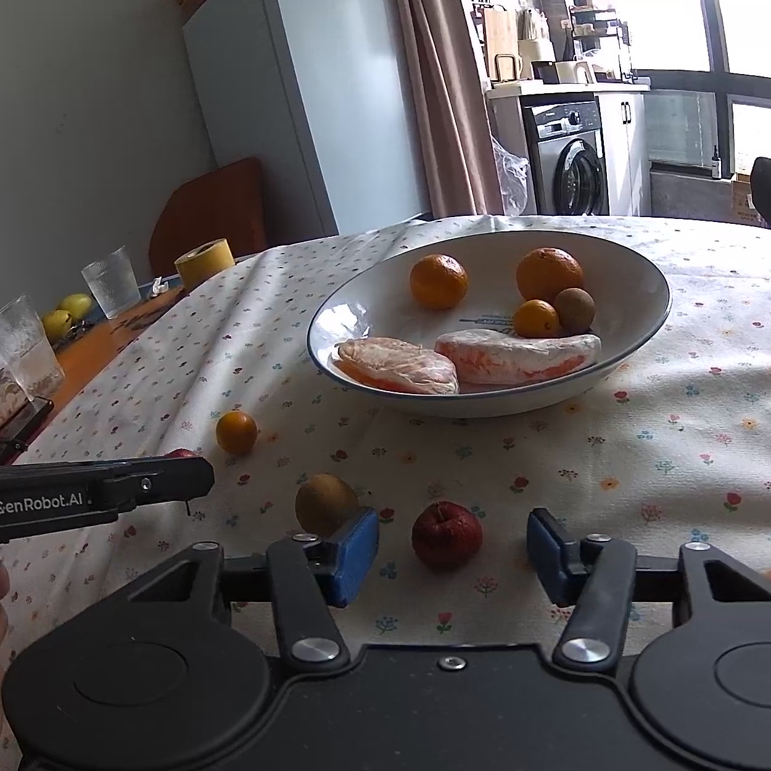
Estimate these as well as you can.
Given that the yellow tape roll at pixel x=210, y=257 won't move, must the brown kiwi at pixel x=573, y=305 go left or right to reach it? left
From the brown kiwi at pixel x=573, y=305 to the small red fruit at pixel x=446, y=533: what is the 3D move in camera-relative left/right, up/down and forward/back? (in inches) left: 2.8 / down: 4.0 / back: 3.8
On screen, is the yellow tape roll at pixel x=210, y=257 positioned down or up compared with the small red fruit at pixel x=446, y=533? up
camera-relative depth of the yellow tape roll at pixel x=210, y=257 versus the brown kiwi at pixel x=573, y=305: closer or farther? farther
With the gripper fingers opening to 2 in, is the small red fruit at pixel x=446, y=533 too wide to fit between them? No.
